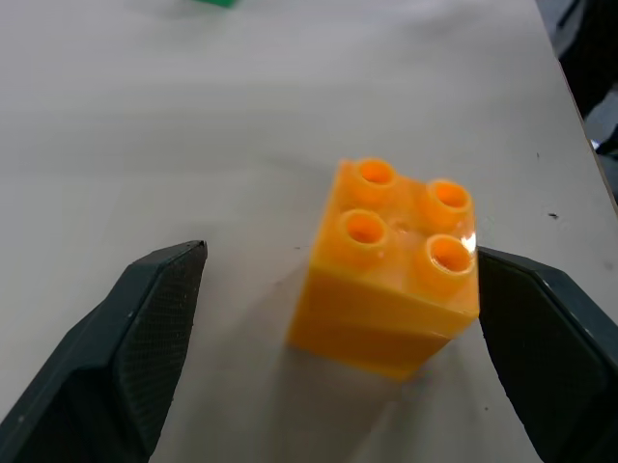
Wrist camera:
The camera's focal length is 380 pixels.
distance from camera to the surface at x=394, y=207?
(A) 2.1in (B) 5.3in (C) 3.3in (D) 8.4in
C
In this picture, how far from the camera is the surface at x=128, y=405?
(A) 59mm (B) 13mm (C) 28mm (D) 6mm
A
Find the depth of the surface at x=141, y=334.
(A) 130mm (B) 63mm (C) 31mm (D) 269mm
B
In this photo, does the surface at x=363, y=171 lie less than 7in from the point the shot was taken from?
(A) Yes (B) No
A
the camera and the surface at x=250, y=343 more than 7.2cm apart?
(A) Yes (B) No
A
